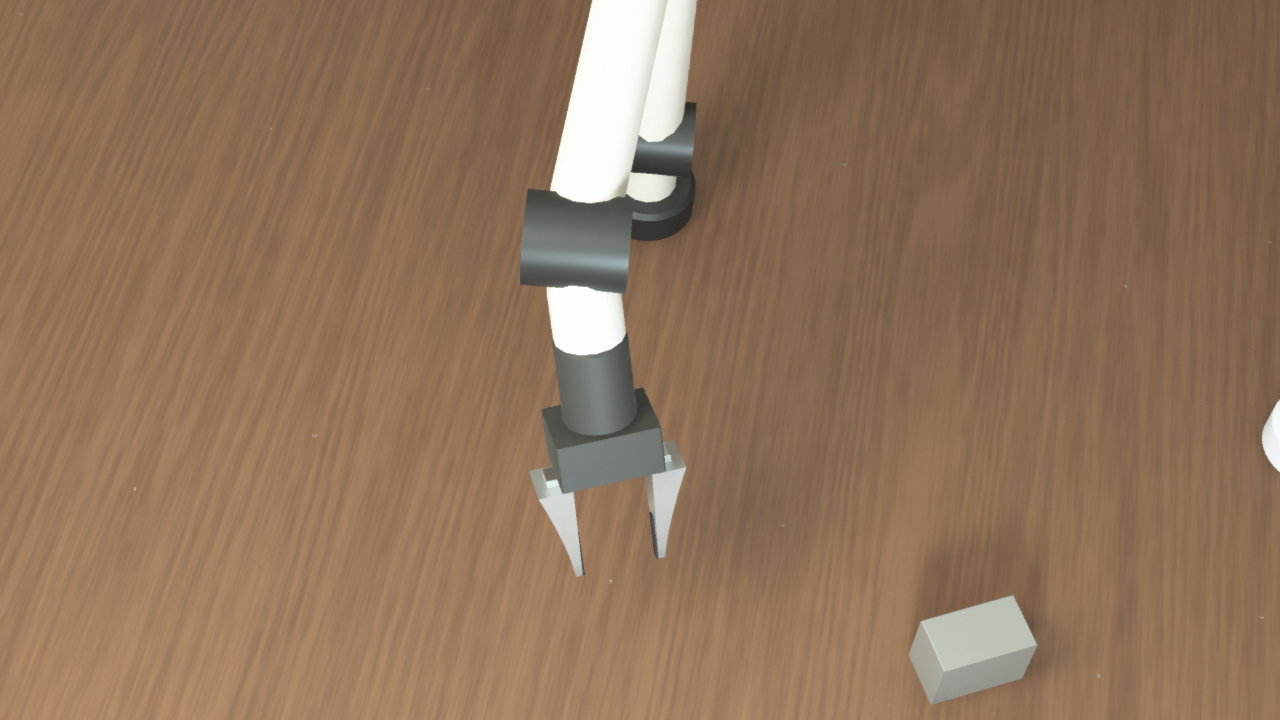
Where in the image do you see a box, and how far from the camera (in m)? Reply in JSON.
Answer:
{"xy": [972, 649], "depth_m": 1.543}

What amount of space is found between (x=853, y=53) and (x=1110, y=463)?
46.7cm

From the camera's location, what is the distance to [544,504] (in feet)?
4.705

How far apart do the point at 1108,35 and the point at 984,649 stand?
2.268 ft

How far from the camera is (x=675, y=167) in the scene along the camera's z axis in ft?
5.694

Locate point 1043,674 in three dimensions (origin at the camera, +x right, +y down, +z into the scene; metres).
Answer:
(0.301, 0.234, 1.598)

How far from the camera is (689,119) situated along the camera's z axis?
1726 millimetres

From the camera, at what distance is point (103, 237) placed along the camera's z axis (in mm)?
1774

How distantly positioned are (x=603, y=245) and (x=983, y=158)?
0.650 meters

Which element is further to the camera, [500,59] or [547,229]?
[500,59]

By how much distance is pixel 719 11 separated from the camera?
1.963 metres

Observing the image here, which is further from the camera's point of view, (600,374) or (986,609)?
(986,609)

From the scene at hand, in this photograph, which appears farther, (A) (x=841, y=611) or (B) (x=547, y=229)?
(A) (x=841, y=611)

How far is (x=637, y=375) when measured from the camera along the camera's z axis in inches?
68.05

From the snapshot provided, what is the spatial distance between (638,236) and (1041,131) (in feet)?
1.267

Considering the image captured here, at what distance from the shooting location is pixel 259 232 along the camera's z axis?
1.787 metres

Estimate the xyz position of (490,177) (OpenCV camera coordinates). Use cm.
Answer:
(-12.8, -15.6, 183.5)

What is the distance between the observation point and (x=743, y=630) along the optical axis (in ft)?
5.260
